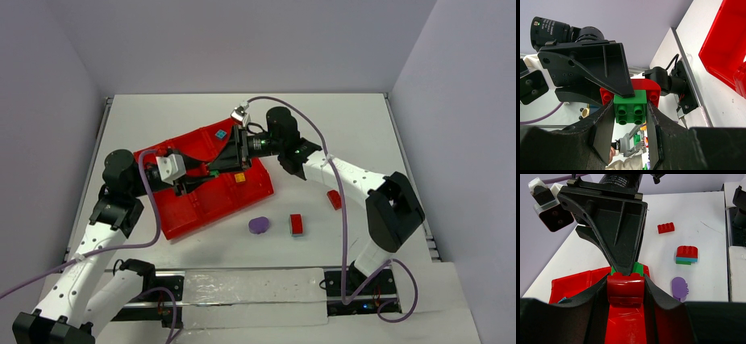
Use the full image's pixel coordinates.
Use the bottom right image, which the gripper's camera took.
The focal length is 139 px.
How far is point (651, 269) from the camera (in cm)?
47.1
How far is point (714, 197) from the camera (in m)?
0.612
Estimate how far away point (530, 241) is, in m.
0.546
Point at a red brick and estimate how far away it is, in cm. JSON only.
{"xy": [626, 290], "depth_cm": 11.7}
